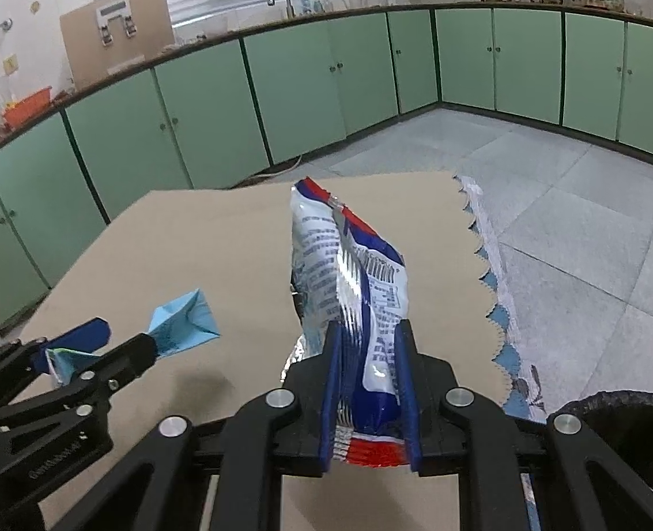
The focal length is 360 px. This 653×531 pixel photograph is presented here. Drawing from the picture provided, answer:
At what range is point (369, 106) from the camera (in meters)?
1.934

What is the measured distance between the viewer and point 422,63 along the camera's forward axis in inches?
79.76

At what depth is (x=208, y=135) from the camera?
150.9 centimetres

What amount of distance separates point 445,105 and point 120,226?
2380mm

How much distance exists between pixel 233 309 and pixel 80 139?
1396 millimetres

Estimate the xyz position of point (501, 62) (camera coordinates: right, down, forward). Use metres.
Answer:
(1.033, -1.227, 1.697)

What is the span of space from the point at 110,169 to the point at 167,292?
1303 millimetres

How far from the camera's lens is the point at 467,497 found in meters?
0.051

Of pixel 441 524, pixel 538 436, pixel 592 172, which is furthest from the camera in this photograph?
pixel 592 172

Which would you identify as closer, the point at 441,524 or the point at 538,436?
the point at 538,436

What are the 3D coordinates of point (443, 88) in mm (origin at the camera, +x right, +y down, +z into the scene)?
(804, -1245, 2175)

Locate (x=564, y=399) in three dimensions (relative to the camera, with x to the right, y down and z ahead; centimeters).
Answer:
(50.7, 30.7, 60.7)

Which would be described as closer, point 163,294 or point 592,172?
point 163,294

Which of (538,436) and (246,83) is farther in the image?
(246,83)

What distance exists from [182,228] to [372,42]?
1822mm

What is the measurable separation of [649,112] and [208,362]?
2.062 metres

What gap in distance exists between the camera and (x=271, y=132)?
1.687 metres

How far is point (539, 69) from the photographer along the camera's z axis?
59.70 inches

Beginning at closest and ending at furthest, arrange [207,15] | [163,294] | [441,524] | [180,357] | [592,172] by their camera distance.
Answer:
[441,524] → [180,357] → [163,294] → [592,172] → [207,15]

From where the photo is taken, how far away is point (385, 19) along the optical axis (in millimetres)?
1713

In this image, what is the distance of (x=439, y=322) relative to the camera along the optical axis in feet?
0.807

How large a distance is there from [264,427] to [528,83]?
224.0cm

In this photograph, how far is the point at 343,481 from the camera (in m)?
0.176
